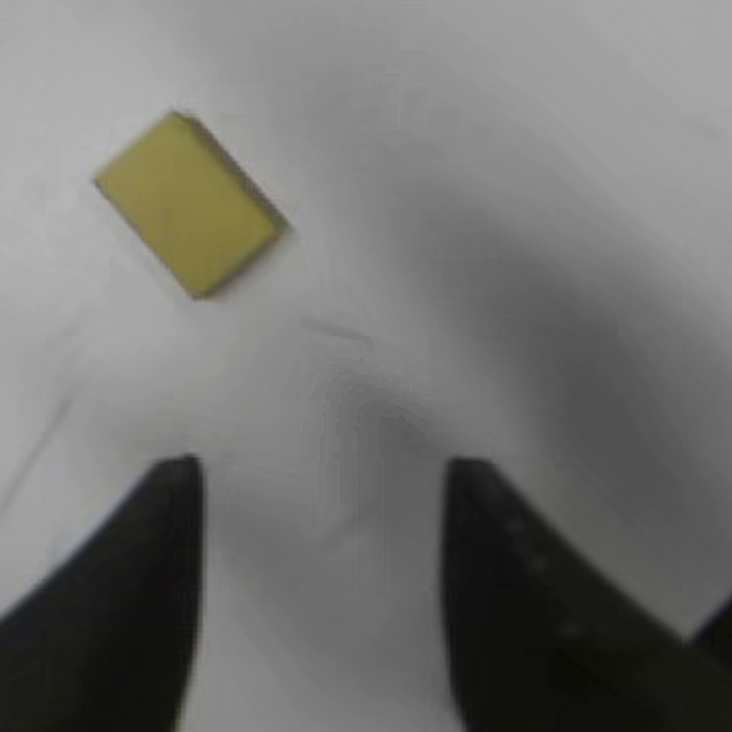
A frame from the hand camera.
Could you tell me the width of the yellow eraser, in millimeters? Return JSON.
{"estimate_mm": 32}

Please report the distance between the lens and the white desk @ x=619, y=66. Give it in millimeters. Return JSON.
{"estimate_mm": 195}

